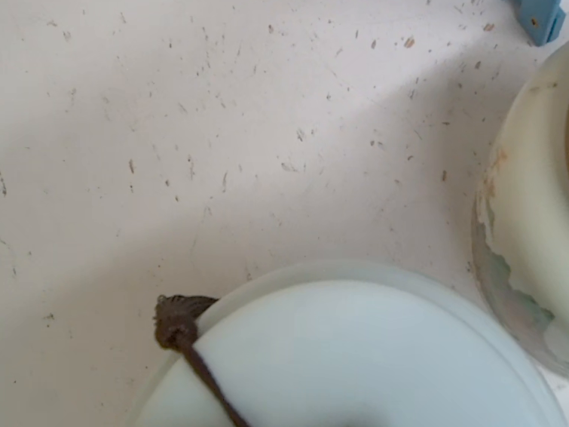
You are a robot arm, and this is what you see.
### Distance of point [439, 92] from the lens?
Options: 26.1 cm | 44.8 cm
26.1 cm

### is the upright pale blue canister at [401, 364] further away than 15 cm from cam
Options: Yes | No
No

### How far apart are point [100, 400] and the upright pale blue canister at [401, 364] in real space, point to point?
Options: 28.3 cm | 19.9 cm | 40.2 cm | 14.0 cm
19.9 cm

### What distance is point [520, 253] from the camera at?
Options: 15.8 cm | 4.6 cm | 8.6 cm | 29.3 cm
15.8 cm

### What's the depth of point [512, 235] in this frame?
Options: 63.8 cm | 16.0 cm | 8.0 cm | 31.9 cm
16.0 cm

